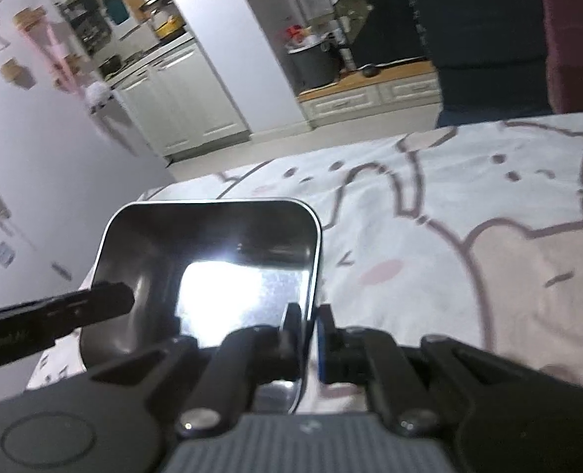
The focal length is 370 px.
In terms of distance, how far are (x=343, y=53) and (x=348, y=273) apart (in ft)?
6.54

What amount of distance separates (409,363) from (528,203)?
395 mm

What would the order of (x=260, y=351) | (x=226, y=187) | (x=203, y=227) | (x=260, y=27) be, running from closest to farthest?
(x=260, y=351), (x=203, y=227), (x=226, y=187), (x=260, y=27)

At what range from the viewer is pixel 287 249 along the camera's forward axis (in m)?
0.20

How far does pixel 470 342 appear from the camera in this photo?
30.5 centimetres

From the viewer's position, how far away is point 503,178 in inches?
16.26

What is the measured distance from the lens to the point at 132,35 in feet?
8.31

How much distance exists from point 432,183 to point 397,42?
1.72 m

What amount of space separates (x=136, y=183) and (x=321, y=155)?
0.85m

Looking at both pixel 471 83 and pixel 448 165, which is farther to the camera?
pixel 471 83

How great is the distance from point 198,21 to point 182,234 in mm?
2180

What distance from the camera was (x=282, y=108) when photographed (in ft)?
7.45

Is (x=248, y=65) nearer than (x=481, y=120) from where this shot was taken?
No

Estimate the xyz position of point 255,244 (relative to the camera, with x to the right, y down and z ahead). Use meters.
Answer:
(-0.020, 0.004, 0.205)

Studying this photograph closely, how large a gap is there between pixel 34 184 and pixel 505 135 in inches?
45.04

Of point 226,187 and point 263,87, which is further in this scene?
point 263,87

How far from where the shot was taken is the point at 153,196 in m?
0.83

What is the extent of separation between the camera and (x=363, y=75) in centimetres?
198.3

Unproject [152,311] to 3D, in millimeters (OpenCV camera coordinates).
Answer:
(-82, 44, 203)

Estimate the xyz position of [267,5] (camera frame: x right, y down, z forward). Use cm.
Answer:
(-16.2, -138.8, 190.4)

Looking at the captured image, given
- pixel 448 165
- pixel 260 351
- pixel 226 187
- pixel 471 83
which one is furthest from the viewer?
pixel 471 83

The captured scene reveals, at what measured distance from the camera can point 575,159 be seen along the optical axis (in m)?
0.37

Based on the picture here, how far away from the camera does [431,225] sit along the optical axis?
0.42 m
